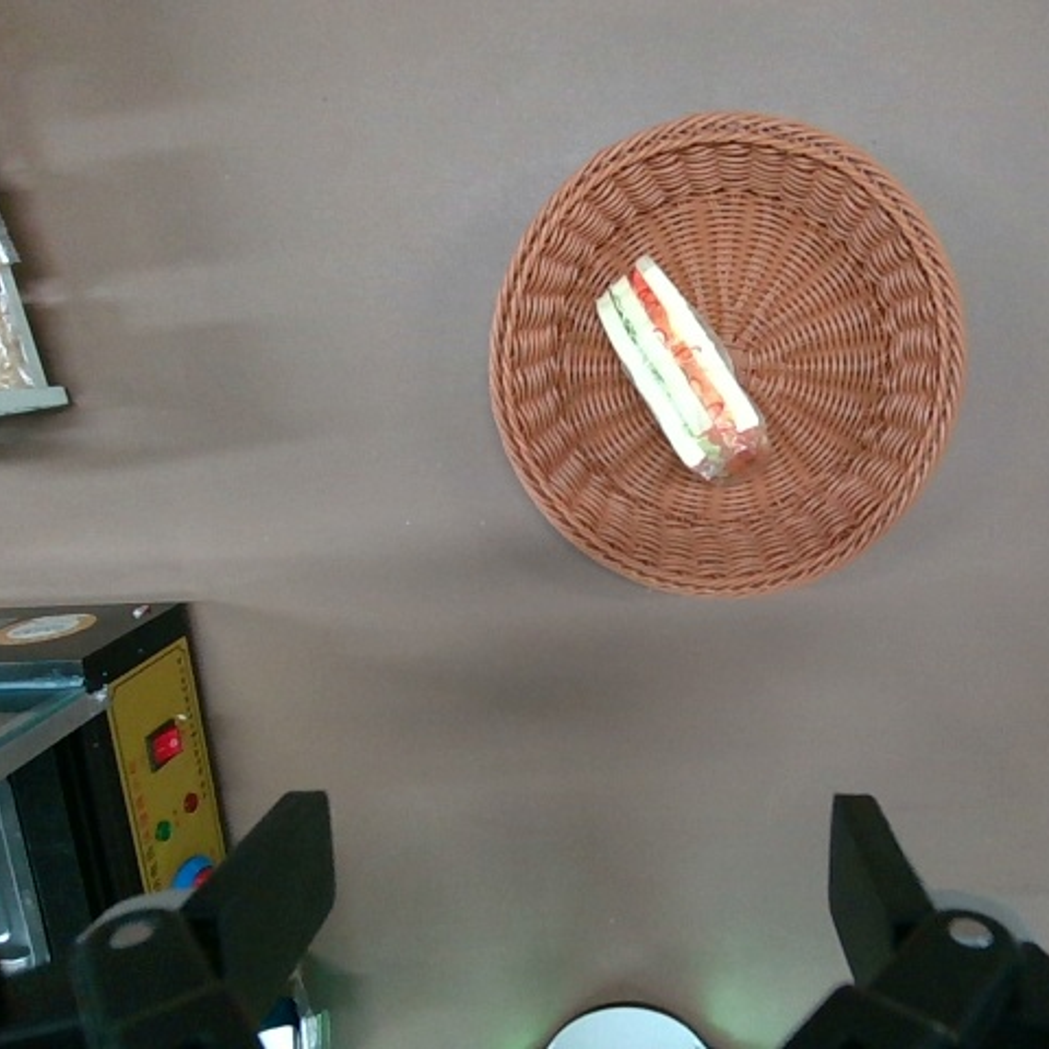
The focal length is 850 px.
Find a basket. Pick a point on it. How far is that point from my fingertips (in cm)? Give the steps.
Where the fingertips would meet: pixel (587, 807), depth ≈ 16.3 cm
Basket: pixel (792, 241), depth ≈ 54.5 cm
Forward = object depth - fingertip depth = 54.5 - 16.3 = 38.2 cm
Right of the fingertips ≈ 10.3 cm
Down from the fingertips ≈ -24.2 cm
Total distance = √(forward² + right² + down²) = √(38.2² + 10.3² + (-24.2)²) = 46.4 cm
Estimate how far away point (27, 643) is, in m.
0.541
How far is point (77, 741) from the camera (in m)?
0.506
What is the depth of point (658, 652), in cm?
62.8
